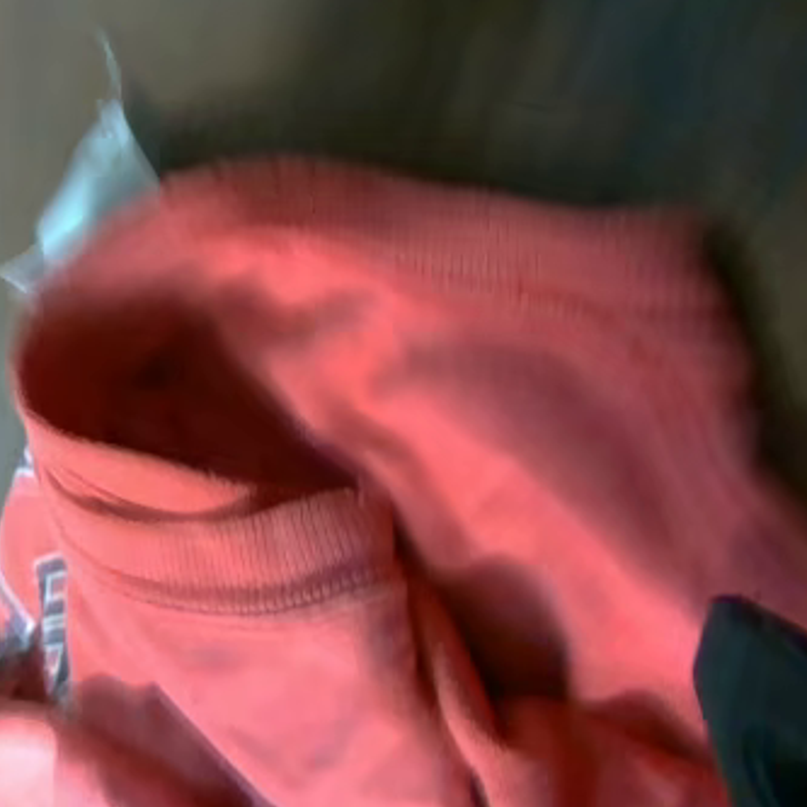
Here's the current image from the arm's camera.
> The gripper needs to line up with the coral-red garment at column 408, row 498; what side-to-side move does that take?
0.017 m right
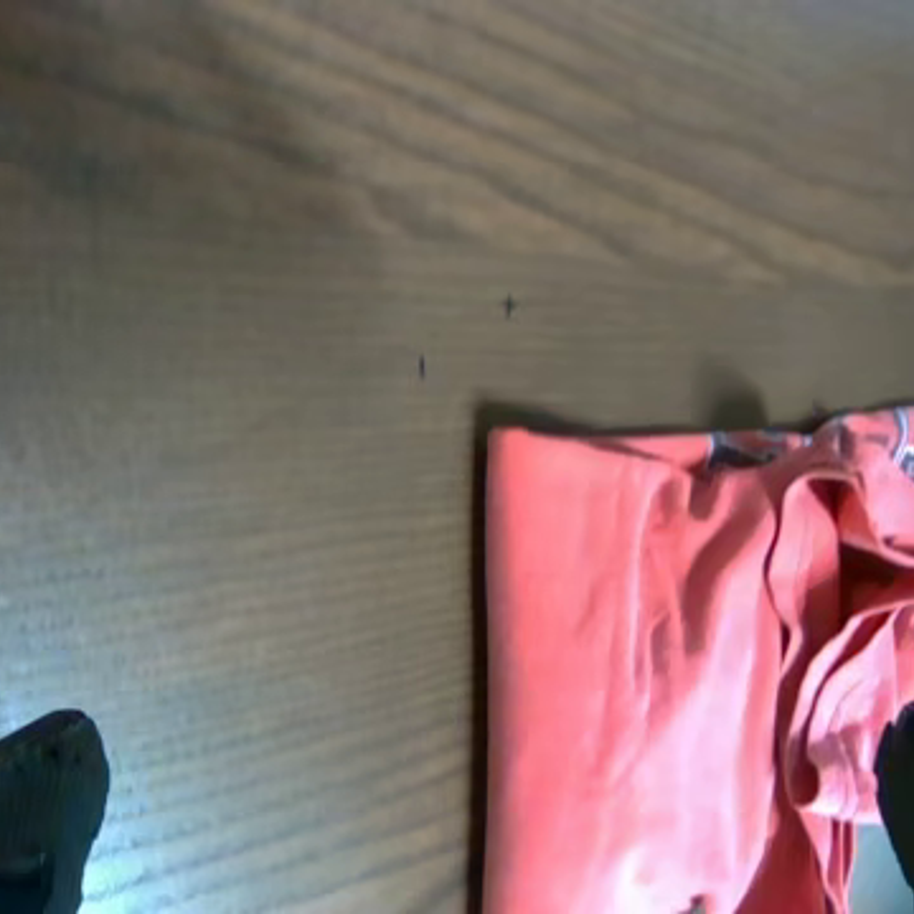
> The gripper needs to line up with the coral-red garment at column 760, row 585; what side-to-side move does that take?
0.093 m right
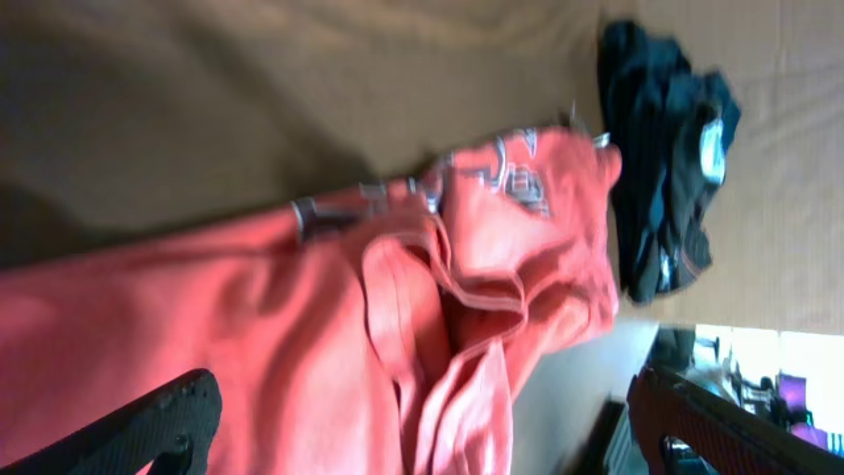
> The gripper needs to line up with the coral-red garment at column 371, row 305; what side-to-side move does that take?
0.018 m left
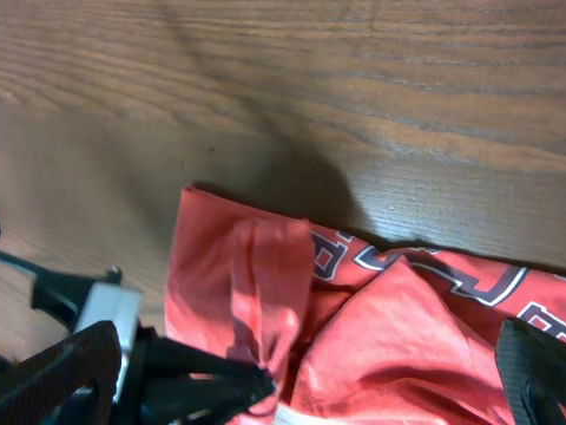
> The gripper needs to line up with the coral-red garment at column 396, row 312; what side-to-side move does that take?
0.061 m right
